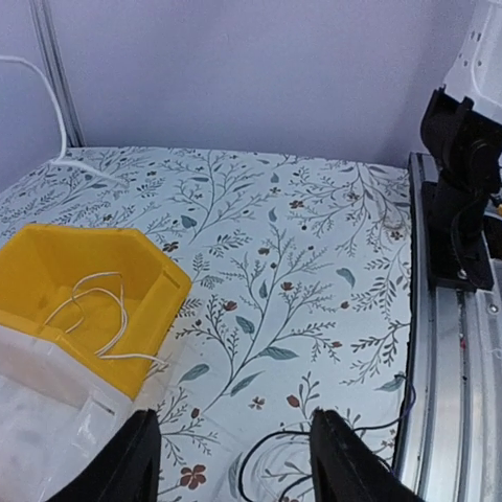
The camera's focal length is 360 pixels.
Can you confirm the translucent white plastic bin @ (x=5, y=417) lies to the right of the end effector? No
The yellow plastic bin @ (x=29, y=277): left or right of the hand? Left
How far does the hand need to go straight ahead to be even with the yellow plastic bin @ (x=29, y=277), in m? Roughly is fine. Approx. 0.21 m
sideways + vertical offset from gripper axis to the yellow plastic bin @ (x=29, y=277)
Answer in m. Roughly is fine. Left 0.21 m, then down 0.08 m
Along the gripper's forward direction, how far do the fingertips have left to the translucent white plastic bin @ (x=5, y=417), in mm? Approx. 84 mm
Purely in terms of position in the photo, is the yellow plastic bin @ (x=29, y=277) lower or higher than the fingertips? Higher
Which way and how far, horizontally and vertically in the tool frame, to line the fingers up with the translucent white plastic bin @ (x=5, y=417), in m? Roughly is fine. Left 0.19 m, then down 0.14 m
